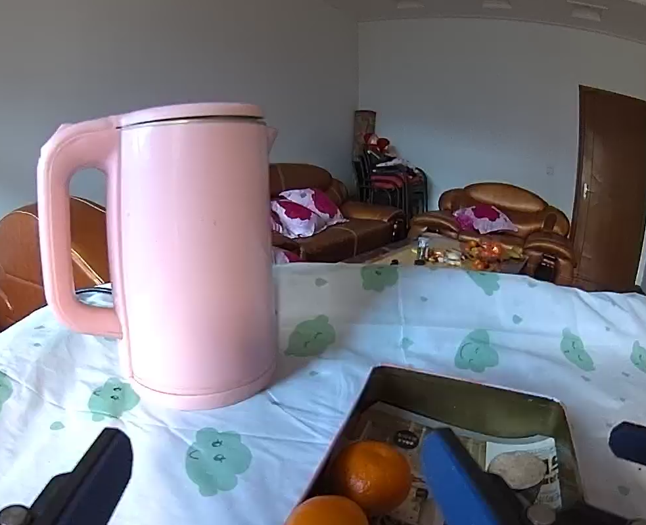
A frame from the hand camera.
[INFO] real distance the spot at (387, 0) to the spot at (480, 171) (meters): 2.12
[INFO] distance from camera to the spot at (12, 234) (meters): 1.17
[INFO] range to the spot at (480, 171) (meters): 4.10
